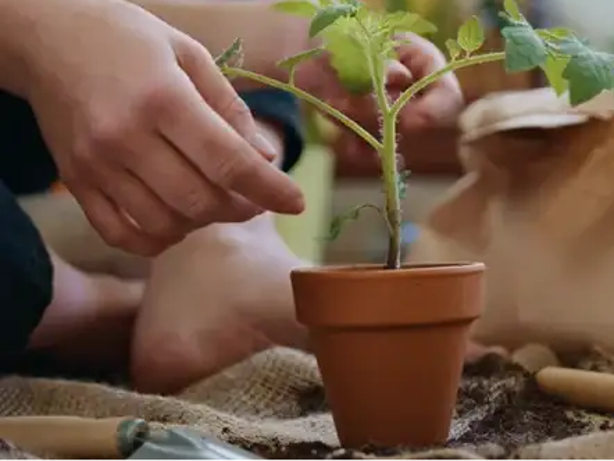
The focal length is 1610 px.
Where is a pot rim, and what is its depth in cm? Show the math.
Location: (393, 272)
Edge pixels: (292, 271), (485, 267)
Span in the image = √((485 − 292)² + (271 − 267)²) = 193 px
Physical span ≈ 10.4 cm
Distance from the camera = focal length × physical span ÷ span in the image = 1610 × 10.4 ÷ 193 = 86.8 cm
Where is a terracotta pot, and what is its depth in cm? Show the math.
Location: (391, 346)
Edge pixels: (382, 267), (397, 445)
Span in the image = √((397 − 382)² + (445 − 267)²) = 179 px
Physical span ≈ 9.6 cm
Distance from the camera = focal length × physical span ÷ span in the image = 1610 × 9.6 ÷ 179 = 86.3 cm
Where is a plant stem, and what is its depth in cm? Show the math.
Location: (388, 164)
Edge pixels: (379, 64), (396, 267)
Span in the image = √((396 − 379)² + (267 − 64)²) = 204 px
Physical span ≈ 11.2 cm
Distance from the camera = focal length × physical span ÷ span in the image = 1610 × 11.2 ÷ 204 = 88.4 cm
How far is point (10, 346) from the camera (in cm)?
112.1
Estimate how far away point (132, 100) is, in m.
0.895
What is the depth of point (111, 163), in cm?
92.2
